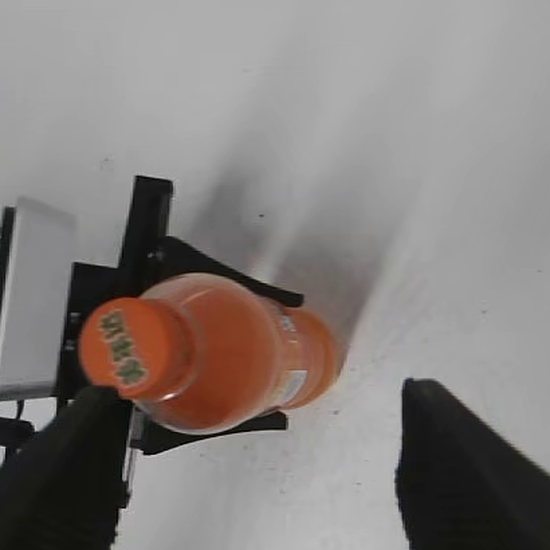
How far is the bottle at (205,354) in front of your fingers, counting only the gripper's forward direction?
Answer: approx. 8.0 cm
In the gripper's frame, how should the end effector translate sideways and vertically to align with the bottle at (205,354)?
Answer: left by 1.6 cm, down by 2.8 cm
